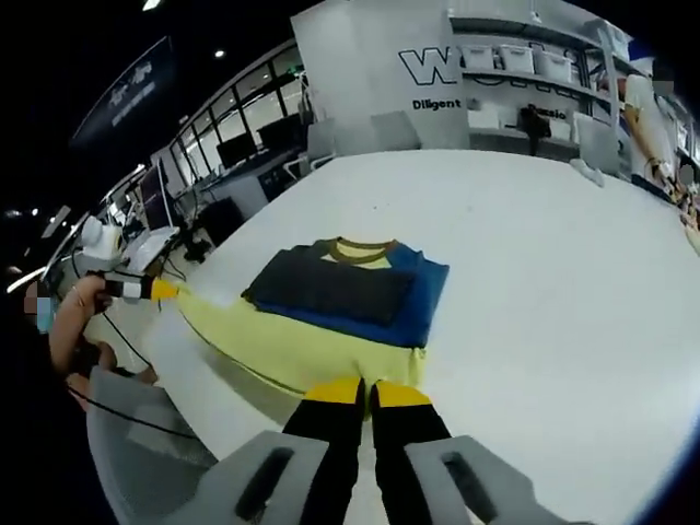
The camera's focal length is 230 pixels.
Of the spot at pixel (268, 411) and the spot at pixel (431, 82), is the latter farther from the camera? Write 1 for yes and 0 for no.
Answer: 1
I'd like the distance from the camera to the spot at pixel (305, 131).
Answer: 2.19 m
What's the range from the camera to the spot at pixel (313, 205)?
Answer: 0.67 m
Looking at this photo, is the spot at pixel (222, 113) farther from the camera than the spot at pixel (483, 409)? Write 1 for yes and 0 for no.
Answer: 1
